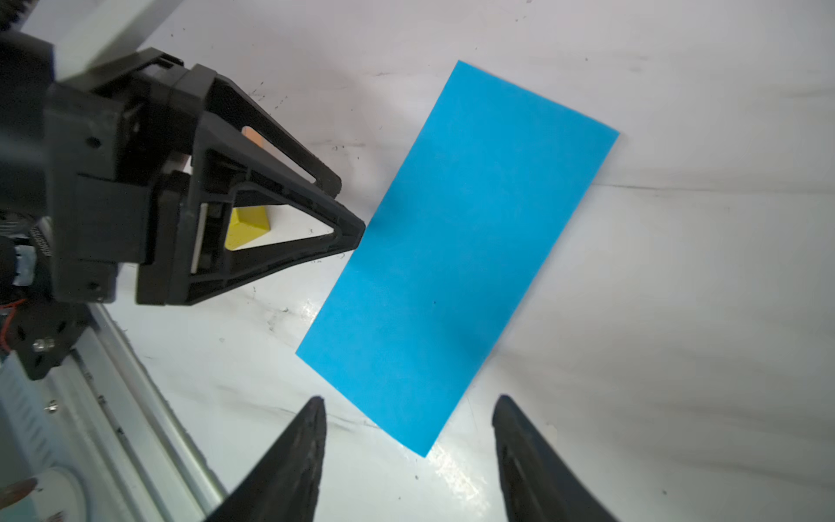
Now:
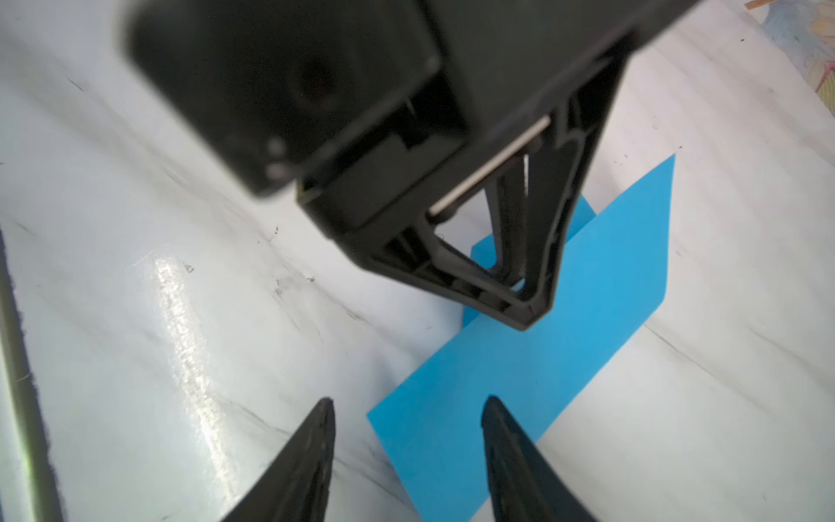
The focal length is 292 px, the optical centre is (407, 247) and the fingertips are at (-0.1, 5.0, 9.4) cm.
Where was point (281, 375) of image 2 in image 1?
[292, 380]
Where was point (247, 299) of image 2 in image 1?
[256, 342]
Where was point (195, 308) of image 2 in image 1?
[232, 362]
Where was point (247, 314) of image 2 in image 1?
[260, 352]
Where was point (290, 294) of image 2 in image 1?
[278, 326]
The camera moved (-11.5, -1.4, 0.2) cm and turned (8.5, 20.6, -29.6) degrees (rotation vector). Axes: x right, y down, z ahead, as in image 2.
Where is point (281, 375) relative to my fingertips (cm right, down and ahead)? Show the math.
In image 1: (292, 380)
Lens distortion: small
Without the rotation = (292, 380) rotated by (-8.5, -20.6, 29.6) degrees = (35, 347)
Shift in x = 35 − 281 = -246 px
Pixels from centre = 35 − 407 = -372 px
Depth = (focal length × move right − pixels from centre × move ahead) / shift = (292 × (-11.5) − (-372) × 0.2) / (-246) = (-3358 − (-74.4)) / (-246) = -3283.6 / (-246) = 13.3 cm
Right of the camera ≈ -5.8 cm
Down from the camera ≈ 5.5 cm
Offset = (right, down, depth) − fingertips = (-5.8, 5.5, 13.3) − (-0.1, 5.0, 9.4) = (-5.7, 0.5, 3.9) cm
Between the fingers? no
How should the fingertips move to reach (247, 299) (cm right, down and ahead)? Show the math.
In image 1: (256, 342)
Lens distortion: small
Without the rotation = (256, 342) rotated by (-8.5, -20.6, 29.6) degrees = (15, 275)
Shift in x = 15 − 247 = -232 px
Pixels from centre = 15 − 407 = -392 px
Depth = (focal length × move right − pixels from centre × move ahead) / shift = (292 × (-11.5) − (-392) × 0.2) / (-232) = (-3358 − (-78.4)) / (-232) = -3279.6 / (-232) = 14.1 cm
Right of the camera = (x − centre x) × depth / focal length = (247 − 407) × 14.1 / 292 = -7.7 cm
Down from the camera = (y − centre y) × depth / focal length = (299 − 247) × 14.1 / 292 = 2.5 cm
Offset = (right, down, depth) − fingertips = (-7.7, 2.5, 14.1) − (-0.1, 5.0, 9.4) = (-7.6, -2.5, 4.7) cm
Between the fingers? no
